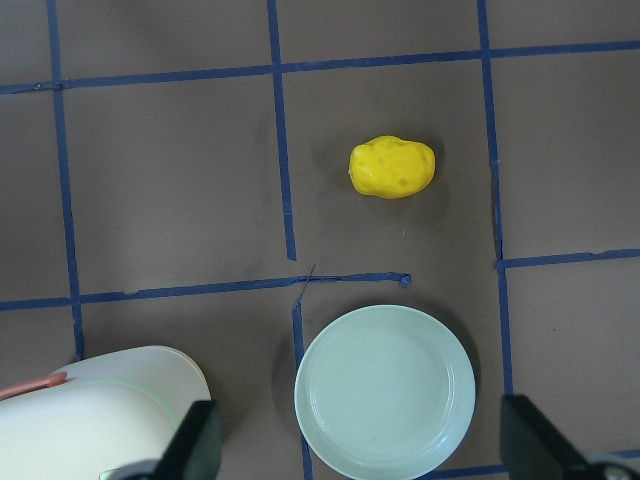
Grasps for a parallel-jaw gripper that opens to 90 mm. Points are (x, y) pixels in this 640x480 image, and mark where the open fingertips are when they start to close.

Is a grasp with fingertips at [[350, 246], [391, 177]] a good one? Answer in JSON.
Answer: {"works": false, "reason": "finger_hits_object"}

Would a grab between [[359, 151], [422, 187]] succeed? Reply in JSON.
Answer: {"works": false, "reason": "too_narrow"}

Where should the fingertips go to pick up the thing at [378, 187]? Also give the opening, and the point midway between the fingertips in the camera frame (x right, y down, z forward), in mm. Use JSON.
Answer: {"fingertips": [[381, 207], [397, 131]], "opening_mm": 84, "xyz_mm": [69, -73, 500]}

